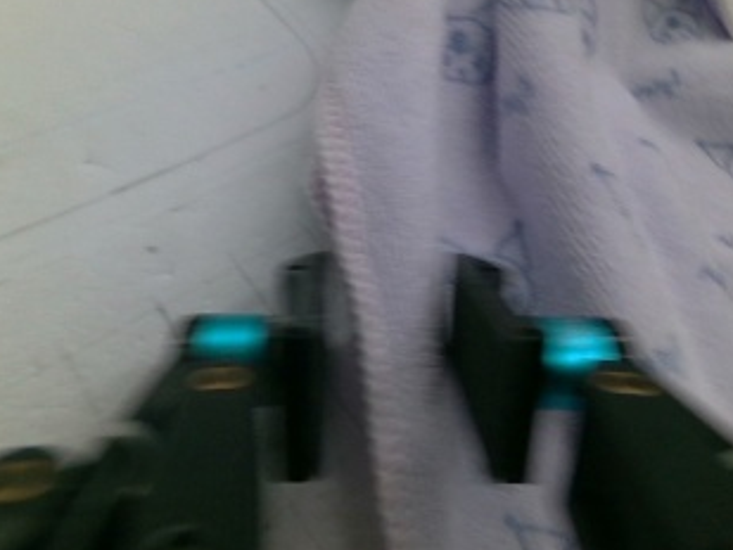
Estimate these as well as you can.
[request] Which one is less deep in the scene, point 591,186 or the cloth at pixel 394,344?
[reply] the cloth at pixel 394,344
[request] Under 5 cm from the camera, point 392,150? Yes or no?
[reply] no
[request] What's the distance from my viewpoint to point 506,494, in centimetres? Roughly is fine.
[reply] 9 cm
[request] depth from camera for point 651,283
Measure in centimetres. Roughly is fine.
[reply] 12 cm
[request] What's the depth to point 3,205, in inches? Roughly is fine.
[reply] 4 in
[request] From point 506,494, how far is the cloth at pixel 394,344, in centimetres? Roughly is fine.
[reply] 3 cm
